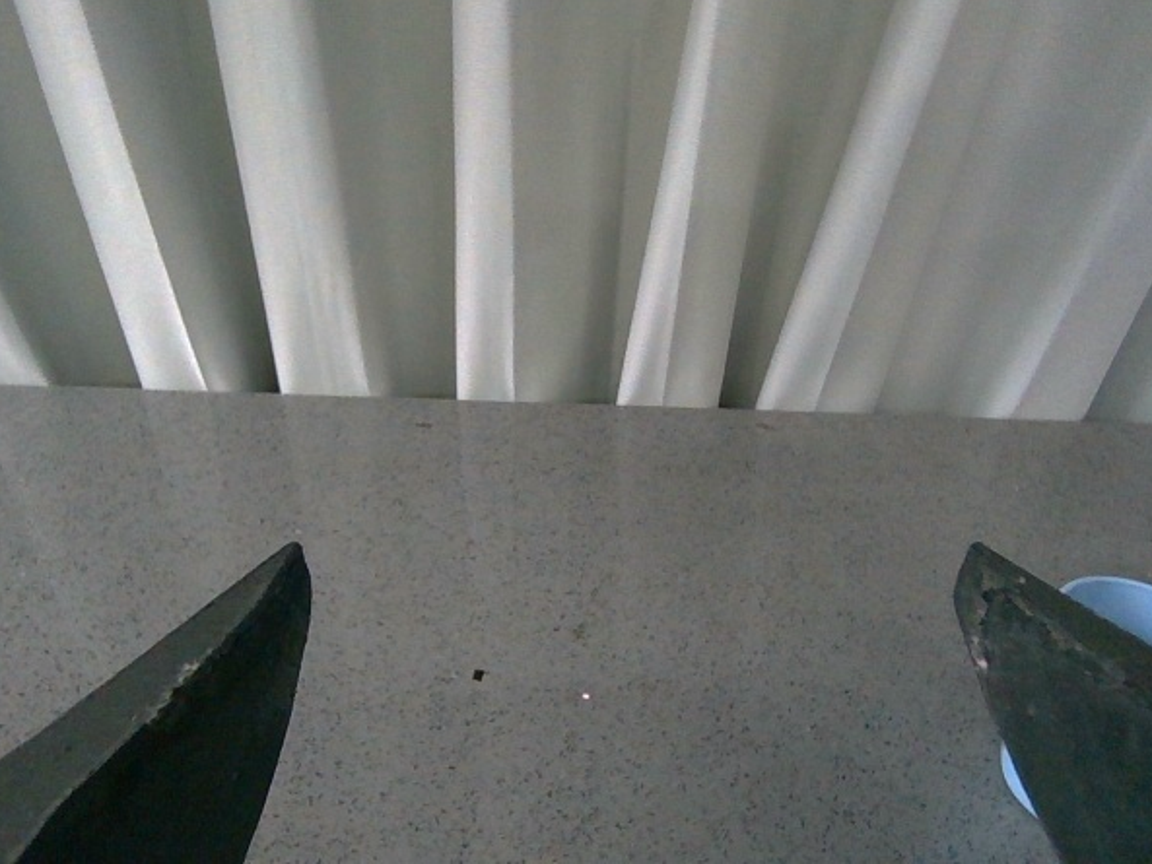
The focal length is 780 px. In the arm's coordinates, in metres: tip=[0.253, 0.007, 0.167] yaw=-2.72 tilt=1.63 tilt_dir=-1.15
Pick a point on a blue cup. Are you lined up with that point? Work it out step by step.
Blue cup: at (1135, 606)
Going straight down, the gripper lands: below the image
Gap right in the image ≈ 0.253 m
Gap up in the image ≈ 0.183 m
Image right, in the arm's axes = (cos(yaw), sin(yaw)) = (cos(-2.72), sin(-2.72)) = (-0.912, -0.409)
Image up, in the arm's axes = (-sin(yaw), cos(yaw)) = (0.409, -0.912)
Move = gap right × image right + gap up × image up = 0.253 × (-0.912, -0.409) + 0.183 × (0.409, -0.912) = (-0.156, -0.270) m
Target = tip + move = (0.253, 0.007) + (-0.156, -0.270) = (0.097, -0.263) m
Distance to move = √((-0.156)² + (-0.270)²) = 0.312 m
Lined up (within 0.02 m)? 0.312 ≥ 0.02, so no
